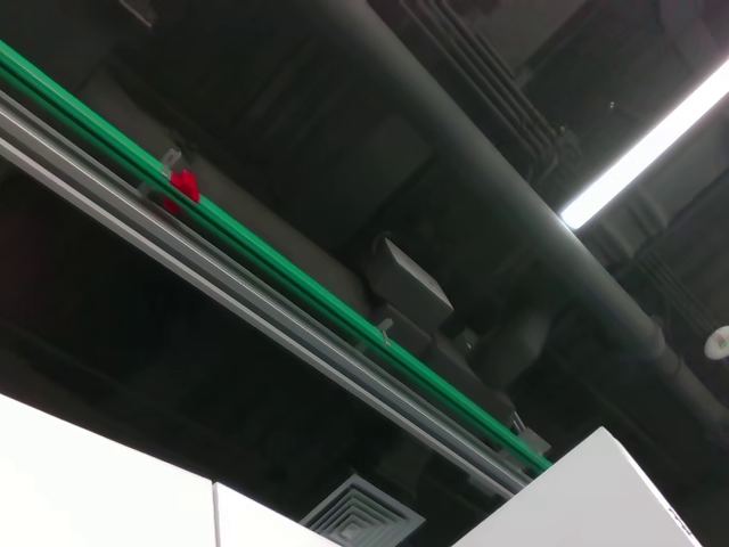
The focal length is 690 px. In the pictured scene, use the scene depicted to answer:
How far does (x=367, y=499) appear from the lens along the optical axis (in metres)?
2.99

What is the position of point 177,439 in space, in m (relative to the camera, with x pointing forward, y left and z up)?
(2.645, 0.682, -0.616)

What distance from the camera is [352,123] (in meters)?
2.50

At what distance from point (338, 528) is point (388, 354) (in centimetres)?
101.0

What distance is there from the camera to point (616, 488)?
975 mm

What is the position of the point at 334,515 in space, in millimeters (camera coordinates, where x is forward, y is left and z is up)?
(2996, 98, -1027)

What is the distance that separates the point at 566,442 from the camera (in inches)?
137.04

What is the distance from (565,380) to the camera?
10.799ft

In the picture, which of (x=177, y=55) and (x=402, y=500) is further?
(x=402, y=500)

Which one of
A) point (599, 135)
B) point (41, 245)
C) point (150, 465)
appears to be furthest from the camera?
point (599, 135)

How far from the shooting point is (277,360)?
101.77 inches

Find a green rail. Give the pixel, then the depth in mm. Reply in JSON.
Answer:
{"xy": [285, 268], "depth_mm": 2233}

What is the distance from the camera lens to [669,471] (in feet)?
12.40

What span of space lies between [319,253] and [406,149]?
51.0 cm

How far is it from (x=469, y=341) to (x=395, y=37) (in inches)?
52.63

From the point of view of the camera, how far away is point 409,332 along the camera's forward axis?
8.652 ft

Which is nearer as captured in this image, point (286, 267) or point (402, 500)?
point (286, 267)

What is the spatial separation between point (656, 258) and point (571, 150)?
72.3 centimetres
